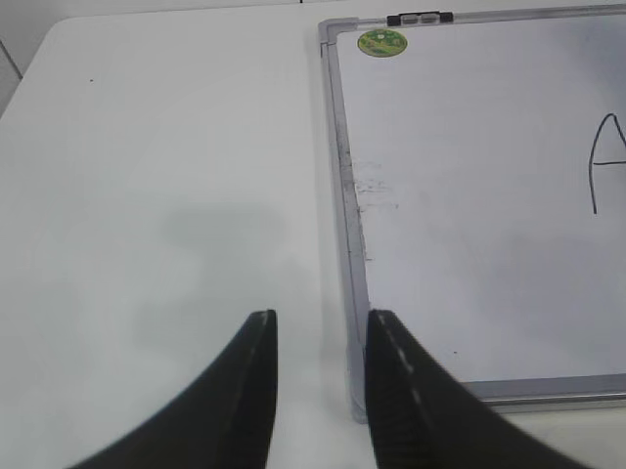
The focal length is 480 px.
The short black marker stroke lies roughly 38.9 cm from the fingertips.
